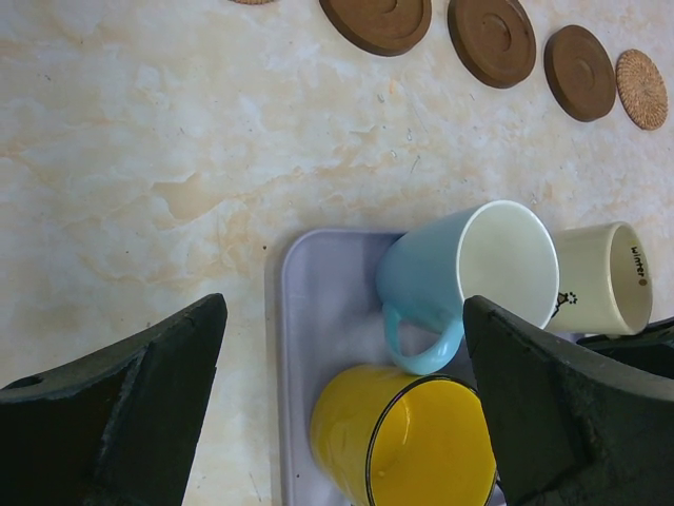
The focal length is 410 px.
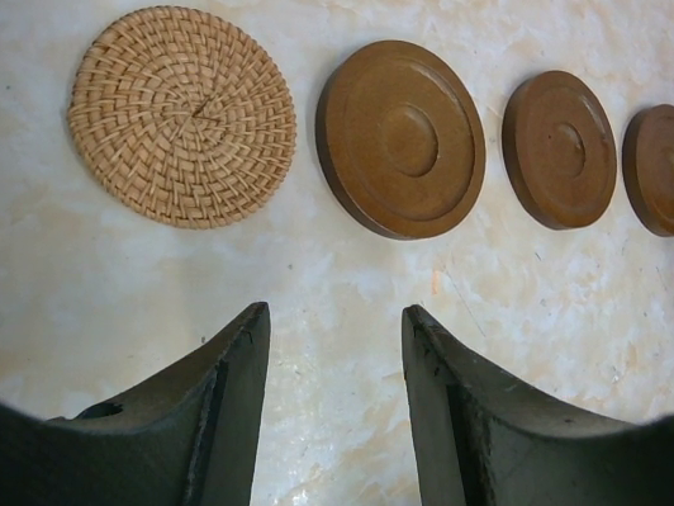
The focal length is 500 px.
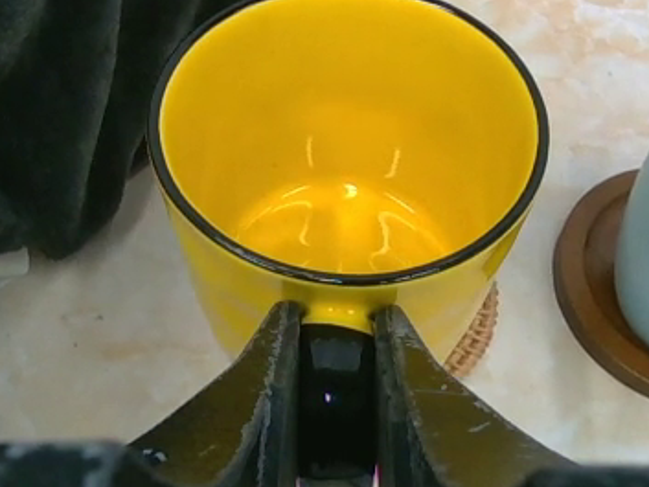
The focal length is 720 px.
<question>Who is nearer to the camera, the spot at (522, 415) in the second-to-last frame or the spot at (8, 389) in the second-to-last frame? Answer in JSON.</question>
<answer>{"result": "spot at (522, 415) in the second-to-last frame"}</answer>
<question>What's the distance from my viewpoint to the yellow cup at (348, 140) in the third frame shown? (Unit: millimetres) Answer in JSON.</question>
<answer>{"result_mm": 206}</answer>
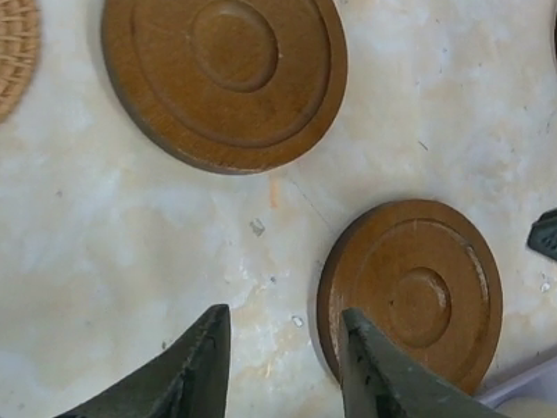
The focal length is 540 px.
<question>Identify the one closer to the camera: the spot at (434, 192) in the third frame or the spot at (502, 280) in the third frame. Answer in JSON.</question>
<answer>{"result": "spot at (434, 192) in the third frame"}</answer>
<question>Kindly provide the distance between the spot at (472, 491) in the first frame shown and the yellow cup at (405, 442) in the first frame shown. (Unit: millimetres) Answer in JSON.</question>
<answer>{"result_mm": 60}</answer>
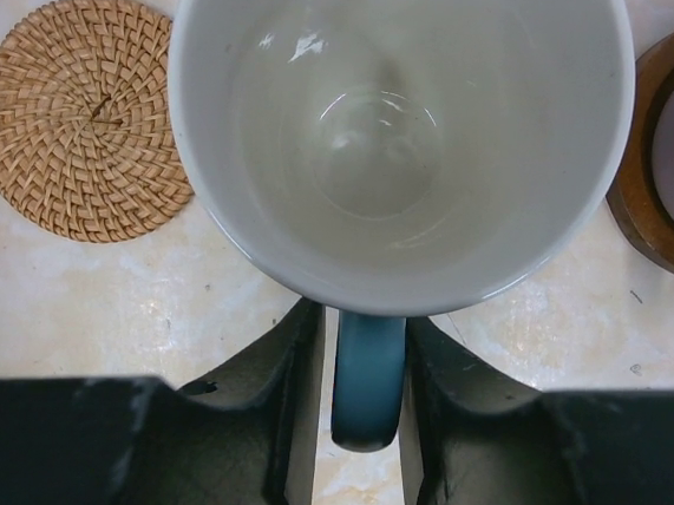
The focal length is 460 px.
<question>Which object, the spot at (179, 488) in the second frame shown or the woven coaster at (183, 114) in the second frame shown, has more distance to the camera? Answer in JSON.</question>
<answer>{"result": "woven coaster at (183, 114) in the second frame shown"}</answer>
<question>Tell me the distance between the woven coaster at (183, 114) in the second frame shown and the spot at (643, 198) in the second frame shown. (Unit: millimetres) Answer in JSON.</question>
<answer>{"result_mm": 347}</answer>
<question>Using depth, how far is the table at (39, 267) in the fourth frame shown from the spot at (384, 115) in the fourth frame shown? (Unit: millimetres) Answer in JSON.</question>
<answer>{"result_mm": 175}</answer>
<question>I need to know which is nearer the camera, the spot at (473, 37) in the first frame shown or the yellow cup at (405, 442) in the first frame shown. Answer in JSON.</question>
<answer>{"result": "yellow cup at (405, 442) in the first frame shown"}</answer>
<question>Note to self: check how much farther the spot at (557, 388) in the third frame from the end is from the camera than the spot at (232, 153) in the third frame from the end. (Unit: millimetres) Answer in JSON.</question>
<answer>{"result_mm": 80}</answer>
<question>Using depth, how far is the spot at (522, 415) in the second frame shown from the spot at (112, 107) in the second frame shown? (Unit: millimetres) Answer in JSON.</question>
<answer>{"result_mm": 195}</answer>
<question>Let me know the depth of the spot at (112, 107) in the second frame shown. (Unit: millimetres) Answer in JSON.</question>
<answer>{"result_mm": 201}</answer>
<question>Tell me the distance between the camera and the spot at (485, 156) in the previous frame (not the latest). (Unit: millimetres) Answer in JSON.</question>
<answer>{"result_mm": 306}</answer>
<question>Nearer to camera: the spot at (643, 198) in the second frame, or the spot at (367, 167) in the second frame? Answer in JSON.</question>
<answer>{"result": "spot at (367, 167) in the second frame"}</answer>
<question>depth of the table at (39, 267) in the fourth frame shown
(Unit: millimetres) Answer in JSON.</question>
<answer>{"result_mm": 202}</answer>
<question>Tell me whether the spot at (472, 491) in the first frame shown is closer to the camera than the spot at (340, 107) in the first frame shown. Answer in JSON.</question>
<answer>{"result": true}</answer>
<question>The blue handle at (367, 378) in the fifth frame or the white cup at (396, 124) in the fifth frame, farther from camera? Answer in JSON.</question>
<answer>{"result": "white cup"}</answer>
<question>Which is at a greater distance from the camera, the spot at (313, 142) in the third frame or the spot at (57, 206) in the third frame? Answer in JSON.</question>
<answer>{"result": "spot at (57, 206) in the third frame"}</answer>
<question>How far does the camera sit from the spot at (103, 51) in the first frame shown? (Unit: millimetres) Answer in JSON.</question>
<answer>{"result_mm": 248}</answer>
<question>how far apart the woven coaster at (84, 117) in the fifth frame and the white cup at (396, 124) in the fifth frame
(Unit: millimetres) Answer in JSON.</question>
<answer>{"result_mm": 126}</answer>
